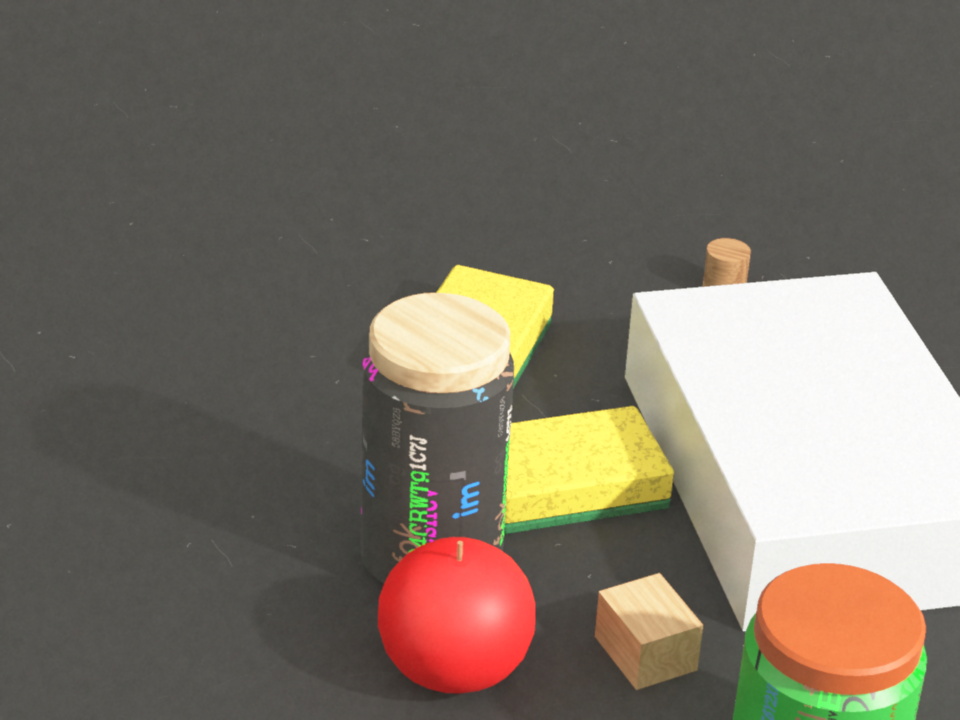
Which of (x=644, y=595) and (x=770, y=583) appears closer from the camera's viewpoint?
(x=770, y=583)

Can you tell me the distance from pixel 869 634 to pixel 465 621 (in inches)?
7.37

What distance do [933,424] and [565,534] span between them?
0.663 feet

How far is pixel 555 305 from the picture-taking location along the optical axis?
136.4cm

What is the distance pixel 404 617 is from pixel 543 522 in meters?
0.157

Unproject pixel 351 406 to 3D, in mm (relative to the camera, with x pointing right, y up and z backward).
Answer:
(-73, -26, -1271)

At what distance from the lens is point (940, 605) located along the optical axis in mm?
1148

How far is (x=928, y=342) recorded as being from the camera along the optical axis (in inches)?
53.10

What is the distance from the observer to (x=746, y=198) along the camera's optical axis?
1479 mm

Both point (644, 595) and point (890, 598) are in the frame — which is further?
point (644, 595)

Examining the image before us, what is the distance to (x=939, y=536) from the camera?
1119mm

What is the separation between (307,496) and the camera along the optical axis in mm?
1202

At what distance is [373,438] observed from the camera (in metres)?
1.094

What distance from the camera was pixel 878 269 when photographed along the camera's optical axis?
1414mm

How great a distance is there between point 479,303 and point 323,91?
0.511 m

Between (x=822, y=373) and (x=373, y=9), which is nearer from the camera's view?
(x=822, y=373)

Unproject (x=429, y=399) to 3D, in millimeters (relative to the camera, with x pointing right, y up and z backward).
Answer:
(-24, -19, -1064)
